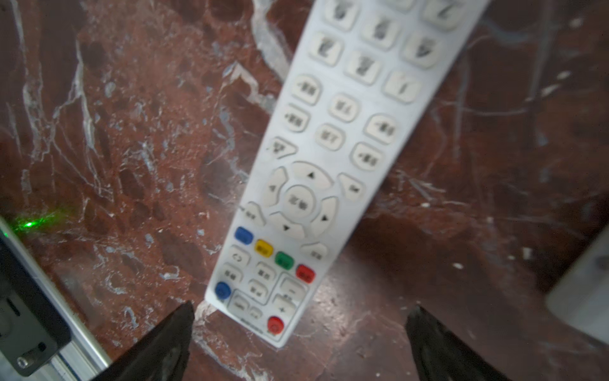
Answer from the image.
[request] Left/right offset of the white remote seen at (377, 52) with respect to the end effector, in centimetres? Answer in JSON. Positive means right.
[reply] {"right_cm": 2.7}
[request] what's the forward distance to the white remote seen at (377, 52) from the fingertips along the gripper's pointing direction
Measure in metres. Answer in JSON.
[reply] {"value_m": 0.019}
